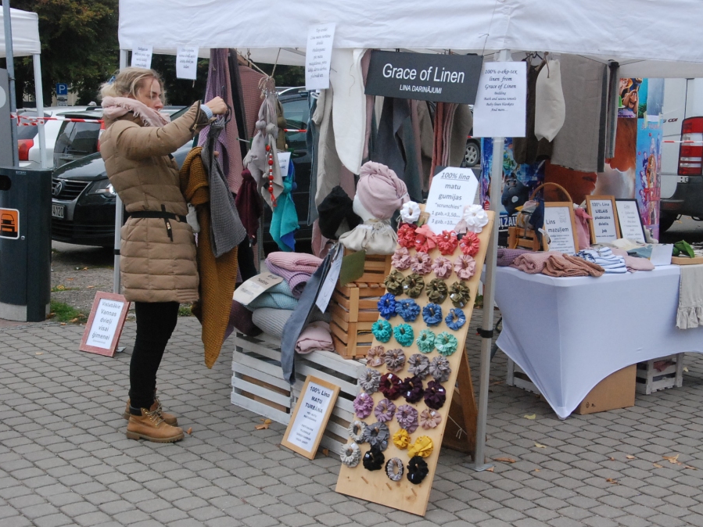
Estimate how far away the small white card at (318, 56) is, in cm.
405.9
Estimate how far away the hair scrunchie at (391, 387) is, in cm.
349.8
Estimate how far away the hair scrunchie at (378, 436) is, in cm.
346.7
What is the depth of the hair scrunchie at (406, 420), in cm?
341.2
